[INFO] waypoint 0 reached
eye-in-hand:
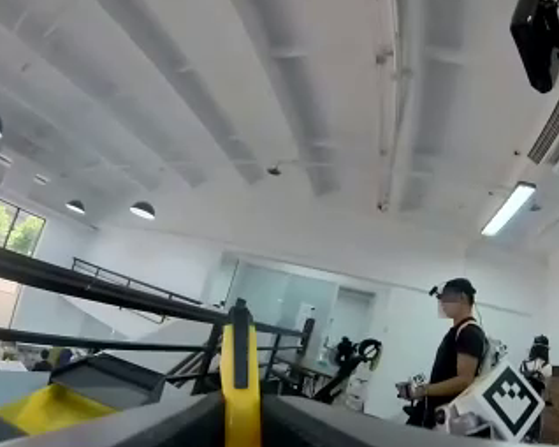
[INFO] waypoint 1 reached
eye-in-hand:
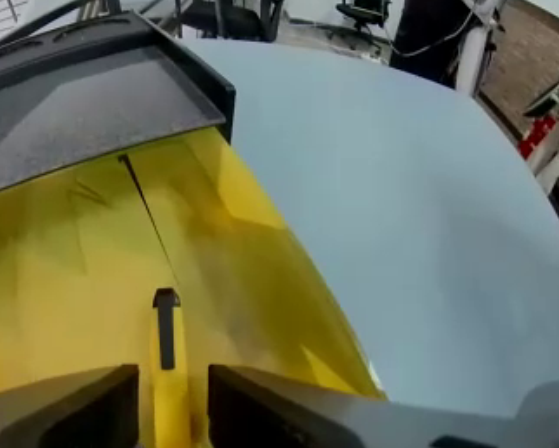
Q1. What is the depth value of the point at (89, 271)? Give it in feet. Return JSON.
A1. {"result_ft": 0.4}

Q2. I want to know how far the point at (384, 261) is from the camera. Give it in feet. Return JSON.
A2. {"result_ft": 0.6}

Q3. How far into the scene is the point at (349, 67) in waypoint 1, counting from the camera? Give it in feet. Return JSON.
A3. {"result_ft": 1.3}

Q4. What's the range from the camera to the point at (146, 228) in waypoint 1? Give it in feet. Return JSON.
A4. {"result_ft": 0.5}

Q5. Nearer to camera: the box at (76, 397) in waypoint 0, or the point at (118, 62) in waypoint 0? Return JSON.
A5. {"result": "box at (76, 397) in waypoint 0"}

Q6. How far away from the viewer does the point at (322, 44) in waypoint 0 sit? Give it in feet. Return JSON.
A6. {"result_ft": 8.3}

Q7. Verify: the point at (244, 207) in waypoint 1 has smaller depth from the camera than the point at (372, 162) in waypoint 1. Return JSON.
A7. {"result": true}

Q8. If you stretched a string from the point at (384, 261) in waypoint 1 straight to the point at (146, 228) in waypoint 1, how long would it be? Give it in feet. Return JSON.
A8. {"result_ft": 0.5}

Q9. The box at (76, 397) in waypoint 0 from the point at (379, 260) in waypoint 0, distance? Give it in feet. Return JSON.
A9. {"result_ft": 15.5}

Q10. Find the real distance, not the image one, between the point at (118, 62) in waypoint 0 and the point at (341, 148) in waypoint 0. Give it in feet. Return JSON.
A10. {"result_ft": 11.1}

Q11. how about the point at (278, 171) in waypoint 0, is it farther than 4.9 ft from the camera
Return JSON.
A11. {"result": true}

